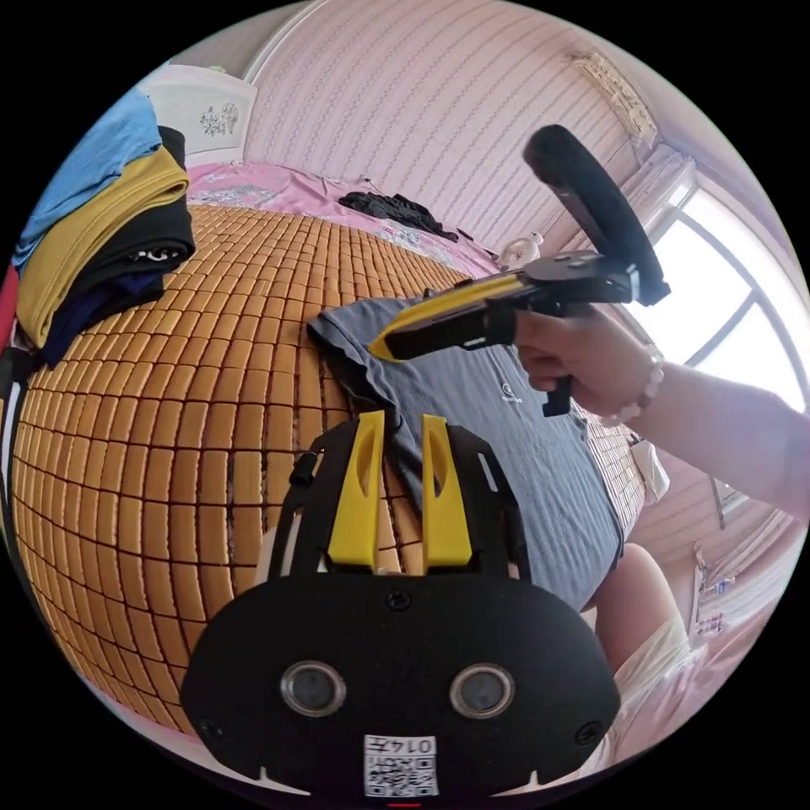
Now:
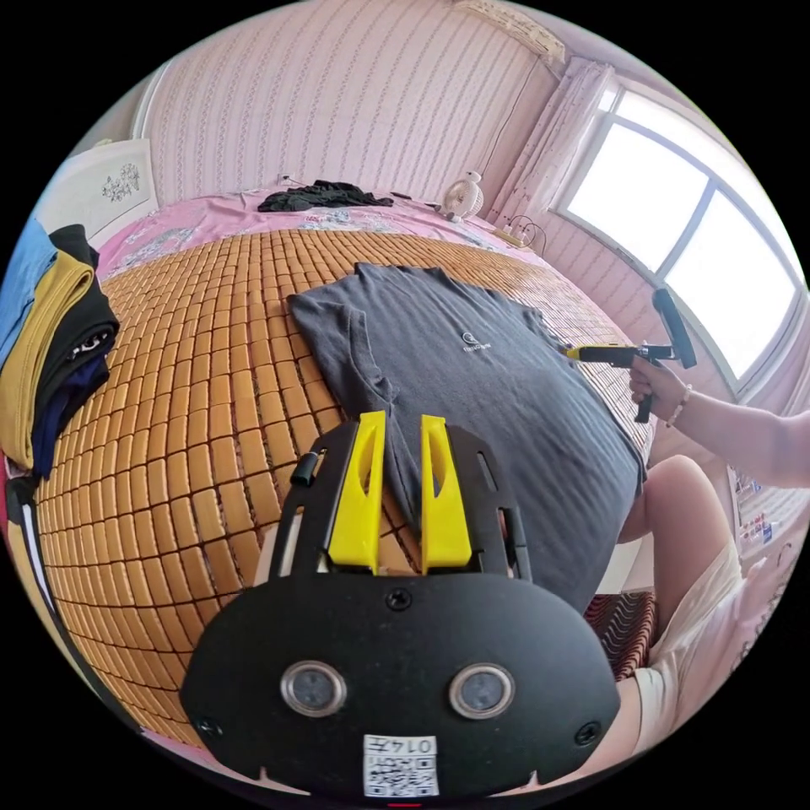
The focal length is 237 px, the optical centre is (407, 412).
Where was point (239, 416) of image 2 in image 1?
[302, 390]
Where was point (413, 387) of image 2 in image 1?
[460, 418]
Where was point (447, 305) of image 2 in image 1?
[493, 353]
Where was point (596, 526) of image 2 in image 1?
[577, 583]
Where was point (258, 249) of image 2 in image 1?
[337, 239]
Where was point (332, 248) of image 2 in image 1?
[403, 265]
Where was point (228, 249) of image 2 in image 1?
[308, 227]
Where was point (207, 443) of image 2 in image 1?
[262, 405]
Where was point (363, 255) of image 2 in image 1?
[429, 282]
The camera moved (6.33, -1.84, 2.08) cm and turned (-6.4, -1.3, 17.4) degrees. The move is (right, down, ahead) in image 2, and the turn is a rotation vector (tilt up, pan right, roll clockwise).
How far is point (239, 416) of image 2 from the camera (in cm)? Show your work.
Same point in image 1: (302, 390)
Lens distortion: too large to triangulate
Depth by eye ≈ 20.5 cm
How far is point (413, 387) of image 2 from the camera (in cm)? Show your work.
Same point in image 1: (460, 418)
Lens distortion: small
Without the rotation = (460, 418) rotated by (6.4, 1.3, -17.4) degrees = (461, 375)
Shift in x = 461 − 413 = 48 px
Pixels from centre = 461 − 407 = 54 px
Depth = (focal length × move right − pixels from centre × move ahead) / shift = (237 × 6.33 − 54 × 2.08) / 48 = (1500.21 − 112.32) / 48 = 1387.89 / 48 = 28.9 cm
